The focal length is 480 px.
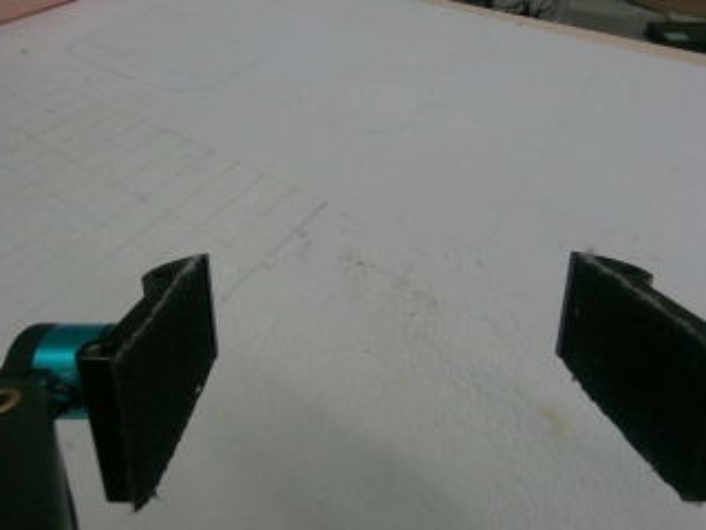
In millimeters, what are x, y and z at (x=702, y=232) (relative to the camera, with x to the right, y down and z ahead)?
(158, -14, 221)

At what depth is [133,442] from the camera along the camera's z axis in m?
0.068

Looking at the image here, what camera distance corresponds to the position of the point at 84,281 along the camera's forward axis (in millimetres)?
196

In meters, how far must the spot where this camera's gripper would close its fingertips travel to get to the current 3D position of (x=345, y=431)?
0.064

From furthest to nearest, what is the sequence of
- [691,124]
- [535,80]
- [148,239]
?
[535,80] → [691,124] → [148,239]

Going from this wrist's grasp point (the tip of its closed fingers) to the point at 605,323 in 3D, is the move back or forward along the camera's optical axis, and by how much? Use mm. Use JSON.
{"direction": "back", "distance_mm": 23}

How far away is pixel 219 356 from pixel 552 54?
315 millimetres

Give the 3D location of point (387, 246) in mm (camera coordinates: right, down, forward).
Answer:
(15, -8, 212)

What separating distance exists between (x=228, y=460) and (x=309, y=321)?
5.8 cm

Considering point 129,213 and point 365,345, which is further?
point 129,213

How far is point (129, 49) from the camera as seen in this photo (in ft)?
1.150

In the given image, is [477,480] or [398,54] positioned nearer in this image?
[477,480]

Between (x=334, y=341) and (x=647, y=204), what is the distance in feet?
0.554

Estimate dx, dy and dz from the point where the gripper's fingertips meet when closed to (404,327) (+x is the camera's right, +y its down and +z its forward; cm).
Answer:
(1.4, 1.7, 7.0)

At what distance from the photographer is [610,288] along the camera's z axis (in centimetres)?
8.8

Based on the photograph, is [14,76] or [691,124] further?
[14,76]

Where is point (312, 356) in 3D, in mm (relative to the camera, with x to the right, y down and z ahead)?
(-15, 33, 174)

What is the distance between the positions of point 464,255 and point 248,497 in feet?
0.419

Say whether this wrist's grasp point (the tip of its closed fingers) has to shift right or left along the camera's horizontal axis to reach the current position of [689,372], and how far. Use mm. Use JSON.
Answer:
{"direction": "right", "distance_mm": 43}

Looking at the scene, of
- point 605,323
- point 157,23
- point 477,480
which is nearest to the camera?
point 605,323

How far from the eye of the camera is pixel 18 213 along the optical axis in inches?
8.87

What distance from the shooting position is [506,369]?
0.172 m

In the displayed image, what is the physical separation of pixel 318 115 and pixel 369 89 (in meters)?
0.045

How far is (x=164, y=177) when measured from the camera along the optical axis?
0.244 m

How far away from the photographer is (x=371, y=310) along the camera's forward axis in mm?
188

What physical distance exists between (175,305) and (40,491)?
0.040m

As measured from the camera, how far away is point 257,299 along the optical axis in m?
0.191
